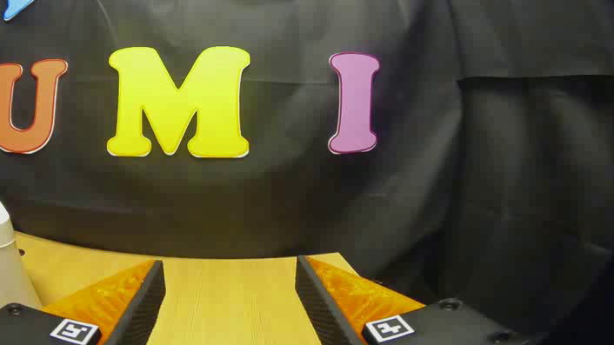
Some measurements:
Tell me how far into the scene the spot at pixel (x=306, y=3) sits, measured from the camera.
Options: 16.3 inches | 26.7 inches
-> 26.7 inches
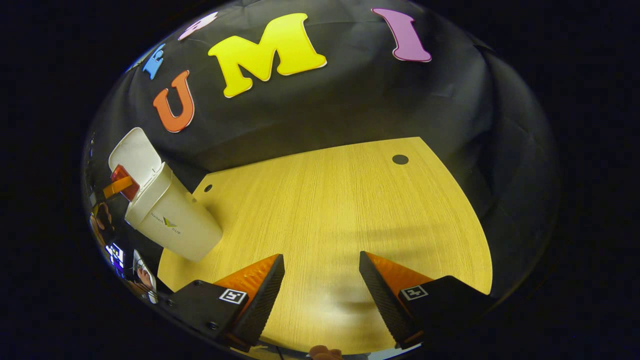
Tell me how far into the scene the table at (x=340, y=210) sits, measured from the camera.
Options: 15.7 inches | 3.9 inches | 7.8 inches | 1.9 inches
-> 15.7 inches
